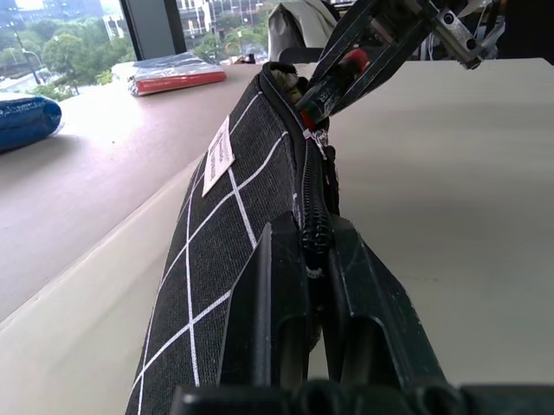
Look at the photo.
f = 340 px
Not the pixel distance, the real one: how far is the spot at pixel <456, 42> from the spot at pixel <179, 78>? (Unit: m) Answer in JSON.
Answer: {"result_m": 0.495}
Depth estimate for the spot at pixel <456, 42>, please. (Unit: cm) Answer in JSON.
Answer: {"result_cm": 17.2}
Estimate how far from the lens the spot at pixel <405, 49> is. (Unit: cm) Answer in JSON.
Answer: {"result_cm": 17.3}
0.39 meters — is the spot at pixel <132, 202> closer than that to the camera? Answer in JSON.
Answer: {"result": true}
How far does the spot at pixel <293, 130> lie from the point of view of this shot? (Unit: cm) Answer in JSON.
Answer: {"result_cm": 12.8}
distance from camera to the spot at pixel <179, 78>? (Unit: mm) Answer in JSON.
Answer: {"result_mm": 574}
